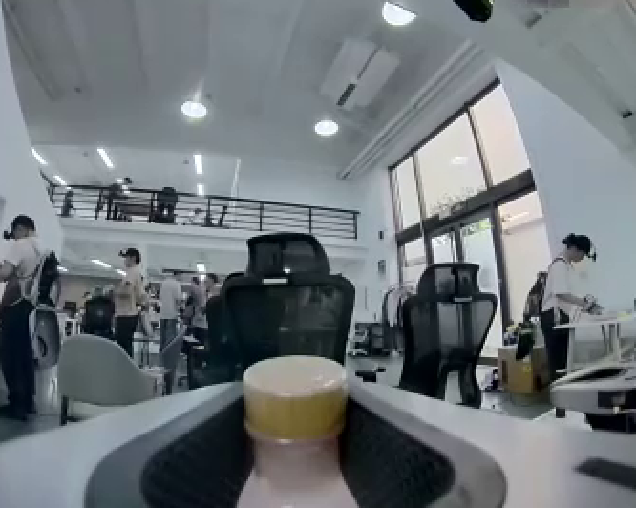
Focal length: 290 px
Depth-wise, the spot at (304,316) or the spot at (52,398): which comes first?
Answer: The spot at (304,316).
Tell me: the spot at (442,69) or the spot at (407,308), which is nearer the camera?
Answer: The spot at (407,308).
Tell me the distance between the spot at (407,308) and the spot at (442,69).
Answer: About 14.4 ft.
